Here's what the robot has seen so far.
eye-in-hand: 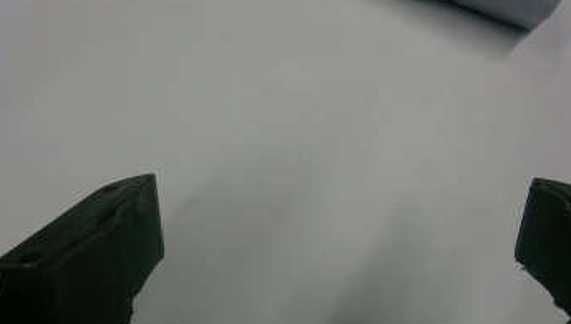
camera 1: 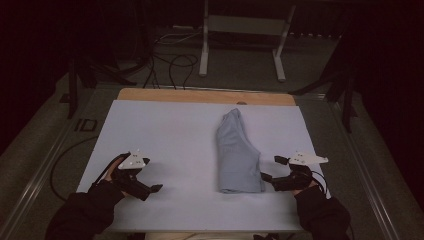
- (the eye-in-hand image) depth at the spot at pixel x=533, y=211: 80 mm
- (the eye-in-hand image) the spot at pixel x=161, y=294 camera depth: 154 mm
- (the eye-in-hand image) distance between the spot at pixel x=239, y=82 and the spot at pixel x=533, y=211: 171 mm
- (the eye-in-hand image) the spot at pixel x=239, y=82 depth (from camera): 217 mm
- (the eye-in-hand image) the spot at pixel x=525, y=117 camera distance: 197 mm
